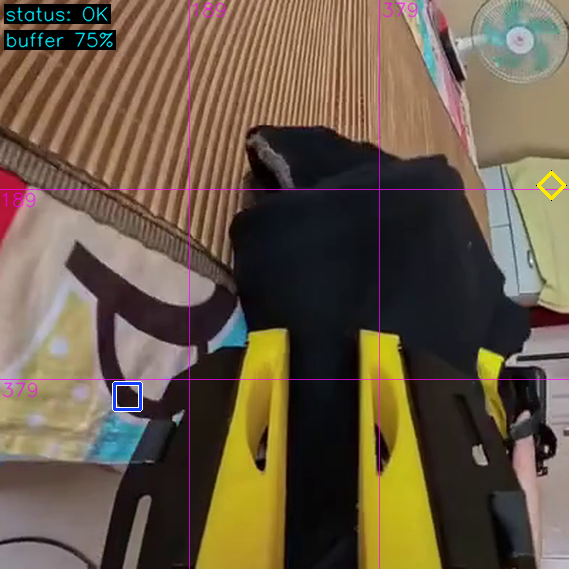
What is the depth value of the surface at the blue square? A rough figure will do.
0.2 m

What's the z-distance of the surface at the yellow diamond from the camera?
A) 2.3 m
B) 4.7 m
A)

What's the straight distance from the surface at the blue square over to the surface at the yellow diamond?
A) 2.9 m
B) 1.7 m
A)

